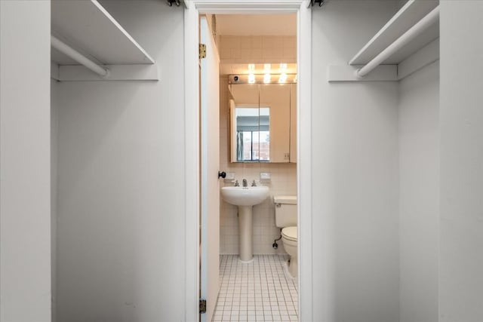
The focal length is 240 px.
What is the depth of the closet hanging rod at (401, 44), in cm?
86.3
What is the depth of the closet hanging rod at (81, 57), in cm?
98.2
